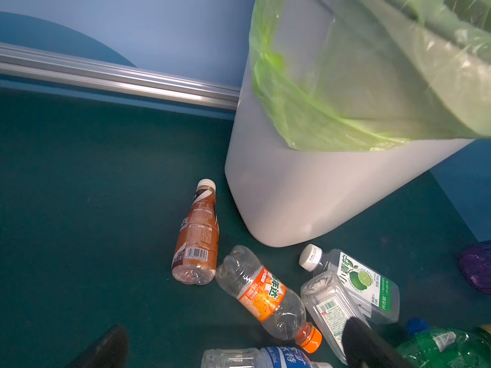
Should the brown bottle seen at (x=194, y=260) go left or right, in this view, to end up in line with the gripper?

Right

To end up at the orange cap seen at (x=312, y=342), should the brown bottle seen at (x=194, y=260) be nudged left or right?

Right

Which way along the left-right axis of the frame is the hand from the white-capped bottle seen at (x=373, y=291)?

Left

